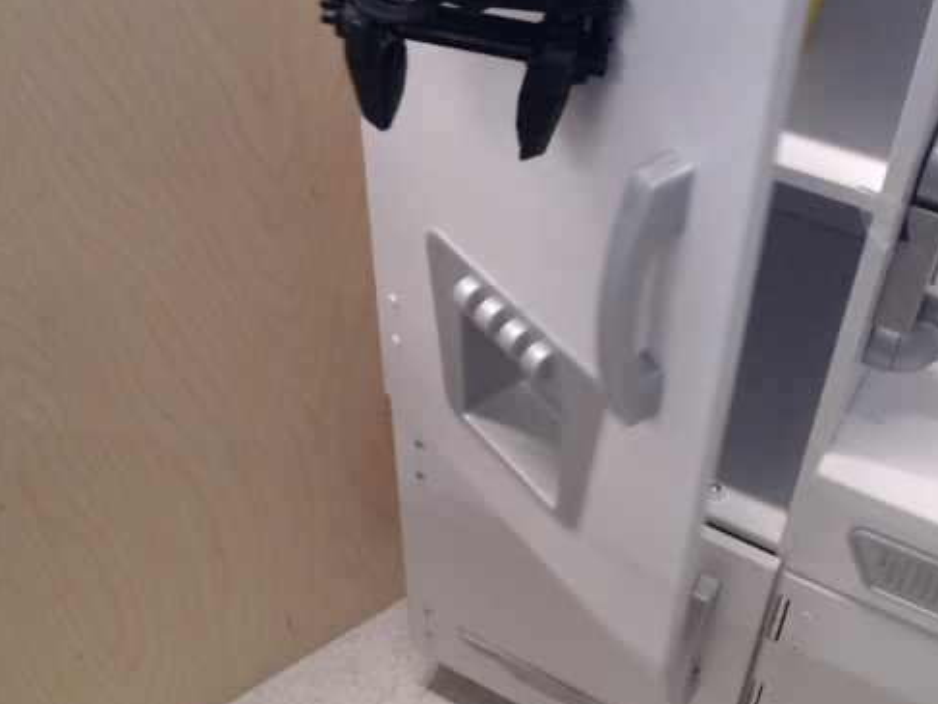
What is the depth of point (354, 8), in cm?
39.6
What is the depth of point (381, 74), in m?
0.411
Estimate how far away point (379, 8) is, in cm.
40.2
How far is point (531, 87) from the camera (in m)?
0.401
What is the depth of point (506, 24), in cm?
40.2
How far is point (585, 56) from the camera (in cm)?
39.7
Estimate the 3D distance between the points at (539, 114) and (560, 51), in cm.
2.7
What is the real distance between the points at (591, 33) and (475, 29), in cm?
3.9
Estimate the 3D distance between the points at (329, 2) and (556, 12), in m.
0.081
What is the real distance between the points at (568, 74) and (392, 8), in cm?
6.5
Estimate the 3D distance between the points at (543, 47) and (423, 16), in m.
0.043
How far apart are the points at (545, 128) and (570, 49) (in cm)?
3.3
